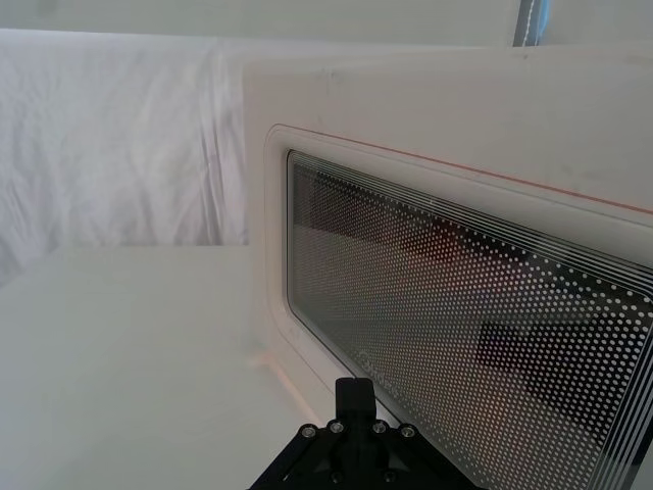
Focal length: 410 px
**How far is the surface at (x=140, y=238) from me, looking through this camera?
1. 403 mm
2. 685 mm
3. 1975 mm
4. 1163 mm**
2.

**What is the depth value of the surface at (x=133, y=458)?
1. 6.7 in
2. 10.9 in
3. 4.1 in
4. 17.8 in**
2.

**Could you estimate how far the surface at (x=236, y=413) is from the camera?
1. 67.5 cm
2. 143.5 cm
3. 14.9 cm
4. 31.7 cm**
4.

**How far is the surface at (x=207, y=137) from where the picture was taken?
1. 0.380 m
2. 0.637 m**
2.

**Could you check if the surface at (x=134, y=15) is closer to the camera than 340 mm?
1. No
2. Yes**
1.

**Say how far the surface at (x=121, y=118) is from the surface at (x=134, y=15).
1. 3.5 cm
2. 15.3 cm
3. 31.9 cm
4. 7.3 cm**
3.

